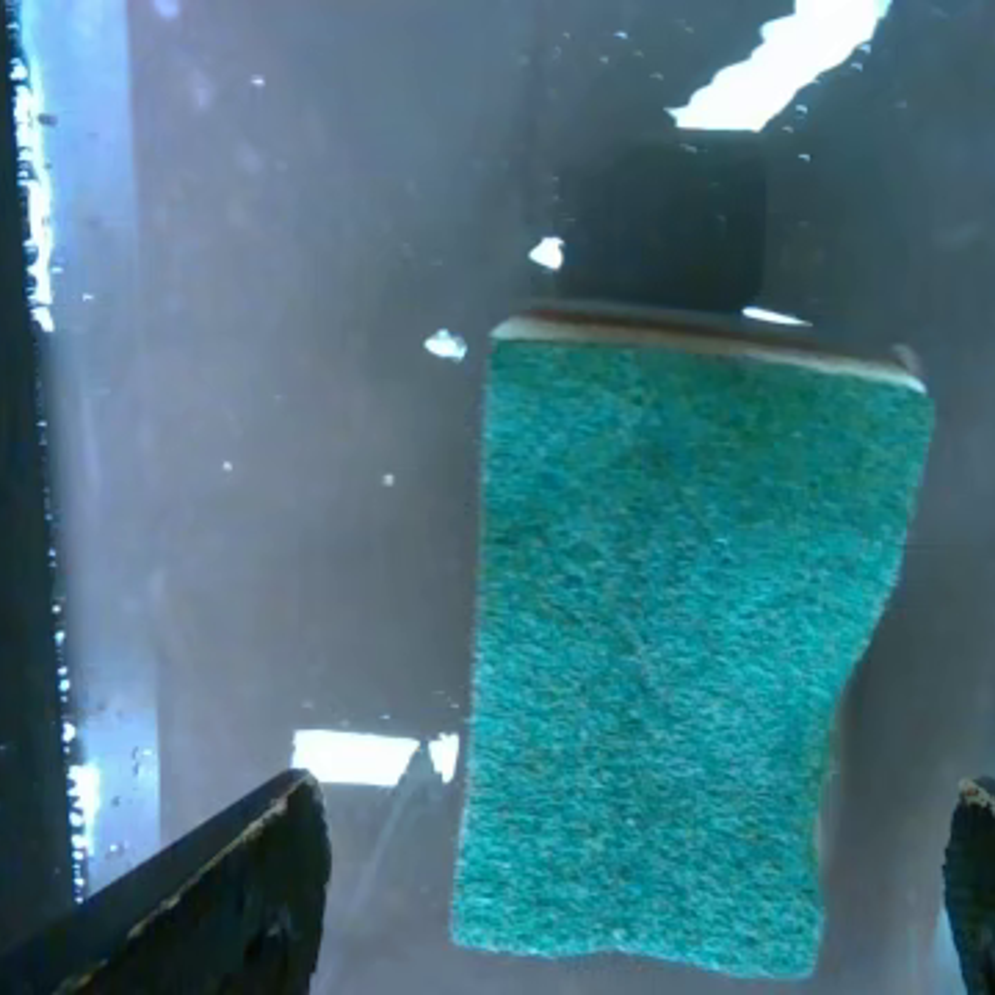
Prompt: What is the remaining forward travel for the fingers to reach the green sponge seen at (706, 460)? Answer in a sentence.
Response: The approach depth from the fingertips to the green sponge is about 0.031 m.

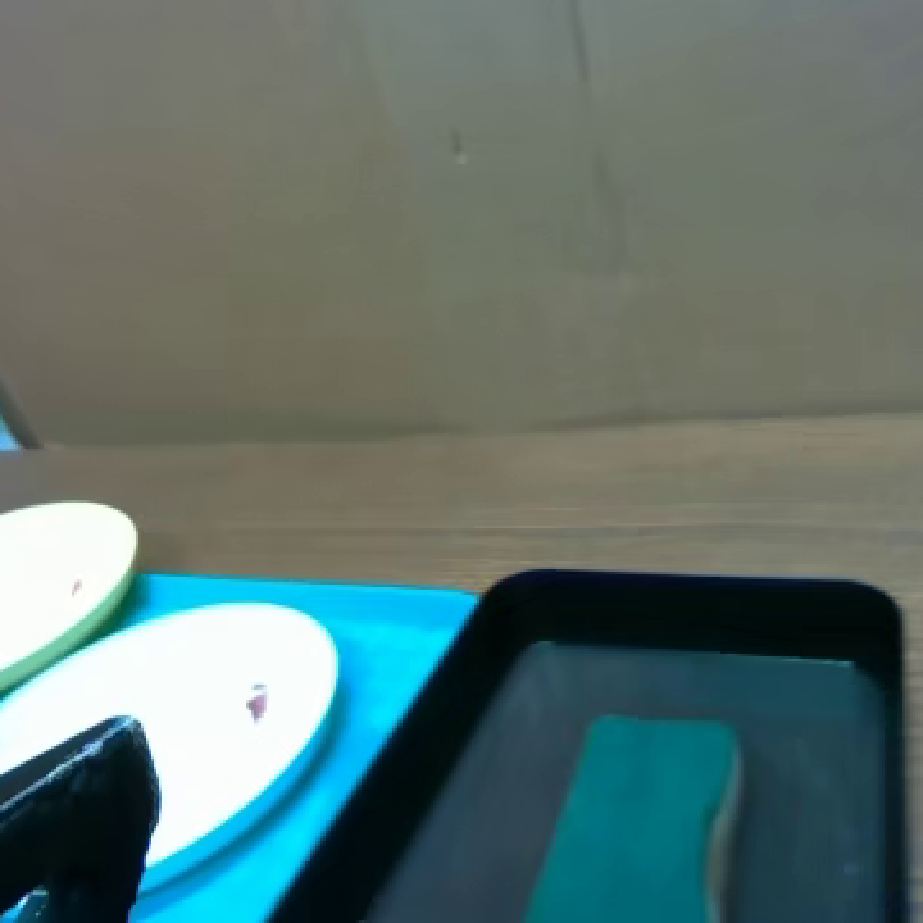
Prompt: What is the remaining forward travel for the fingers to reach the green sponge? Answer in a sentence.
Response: The approach depth from the fingertips to the green sponge is about 0.111 m.

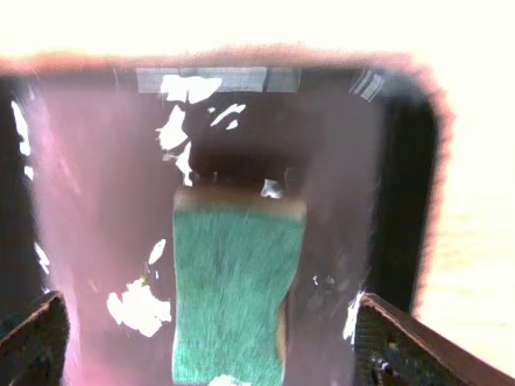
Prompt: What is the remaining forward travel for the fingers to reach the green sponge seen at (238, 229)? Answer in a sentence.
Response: The approach depth from the fingertips to the green sponge is about 0.062 m.

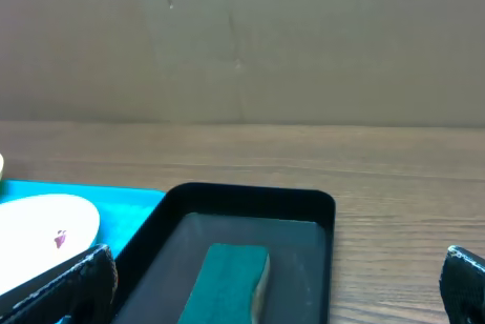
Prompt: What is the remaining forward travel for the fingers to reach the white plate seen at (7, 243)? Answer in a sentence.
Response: The approach depth from the fingertips to the white plate seen at (7, 243) is about 0.217 m.

